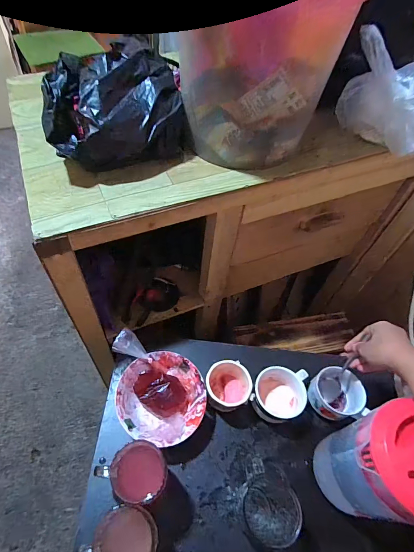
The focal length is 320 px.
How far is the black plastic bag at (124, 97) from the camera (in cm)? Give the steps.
Edges: (41, 117), (186, 116)
Actual size ≈ 23.4 cm
Size in pixels = sqrt((186 - 41)^2 + (117 - 116)^2) = 145 px
Distance from the camera = focal length * actual size / size in pixels = 320 * 23.4 / 145 = 51.6 cm
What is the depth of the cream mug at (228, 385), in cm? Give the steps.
Edges: (228, 359), (228, 411)
Actual size ≈ 9.3 cm
Size in pixels = 411 - 359 = 52 px
Distance from the camera = focal length * actual size / size in pixels = 320 * 9.3 / 52 = 57.2 cm
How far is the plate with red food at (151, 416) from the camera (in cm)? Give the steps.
Edges: (162, 350), (162, 448)
Actual size ≈ 17.6 cm
Size in pixels = 448 - 350 = 98 px
Distance from the camera = focal length * actual size / size in pixels = 320 * 17.6 / 98 = 57.5 cm
